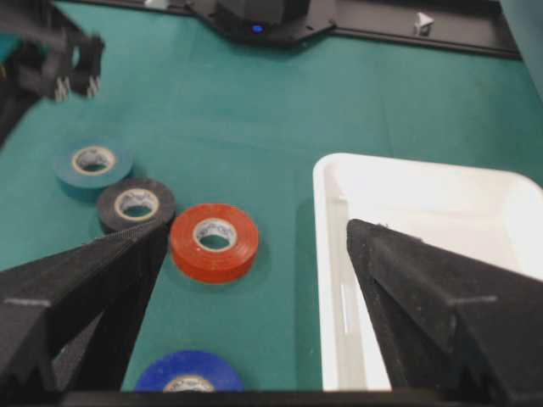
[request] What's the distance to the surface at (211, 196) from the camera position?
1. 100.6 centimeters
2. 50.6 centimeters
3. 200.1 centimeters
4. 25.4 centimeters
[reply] 2. 50.6 centimeters
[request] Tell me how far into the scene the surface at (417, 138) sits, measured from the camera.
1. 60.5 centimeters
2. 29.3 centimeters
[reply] 1. 60.5 centimeters
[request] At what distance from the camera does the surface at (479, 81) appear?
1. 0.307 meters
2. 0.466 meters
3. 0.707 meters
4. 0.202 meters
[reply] 3. 0.707 meters
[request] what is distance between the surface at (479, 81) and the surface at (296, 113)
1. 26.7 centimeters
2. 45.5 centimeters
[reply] 1. 26.7 centimeters
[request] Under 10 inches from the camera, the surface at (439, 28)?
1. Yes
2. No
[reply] 2. No
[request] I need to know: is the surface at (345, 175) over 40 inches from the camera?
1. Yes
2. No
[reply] 2. No
